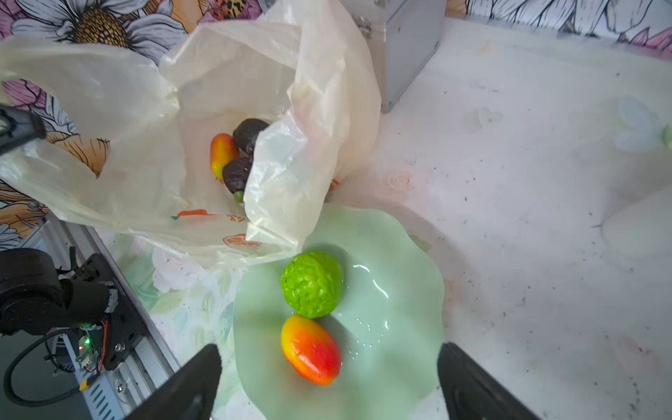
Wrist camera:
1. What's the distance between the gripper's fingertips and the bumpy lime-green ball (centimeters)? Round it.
About 16 cm.
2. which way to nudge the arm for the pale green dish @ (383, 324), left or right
Right.
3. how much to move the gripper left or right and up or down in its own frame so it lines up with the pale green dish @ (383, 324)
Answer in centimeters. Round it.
Right 7 cm, then down 14 cm.
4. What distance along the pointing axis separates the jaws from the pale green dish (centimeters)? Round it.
About 13 cm.
